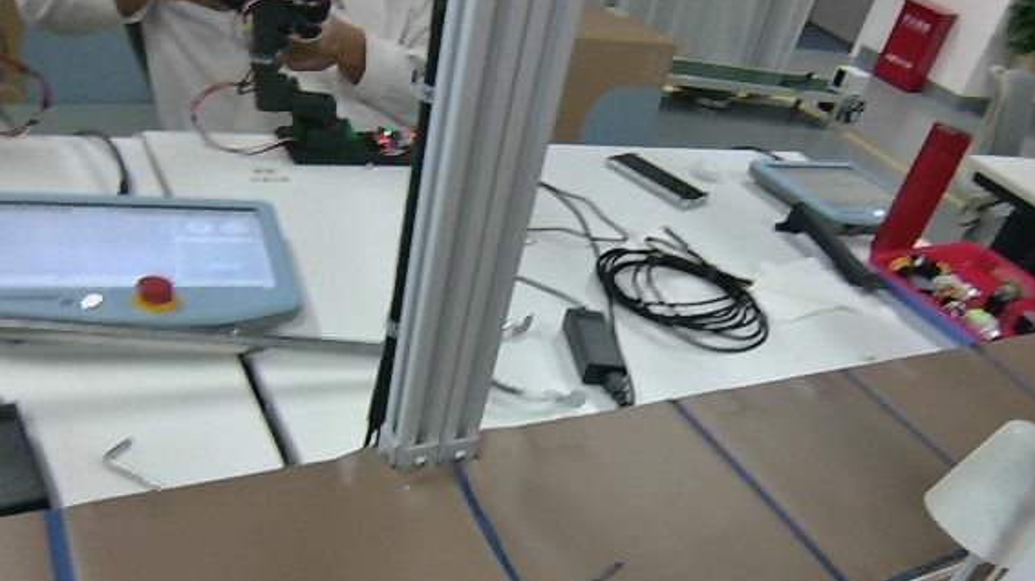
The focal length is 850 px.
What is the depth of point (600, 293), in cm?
104.1
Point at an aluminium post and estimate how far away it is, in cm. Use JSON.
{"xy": [467, 203], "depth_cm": 47.8}
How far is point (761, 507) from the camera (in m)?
0.687
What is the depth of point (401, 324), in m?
0.543
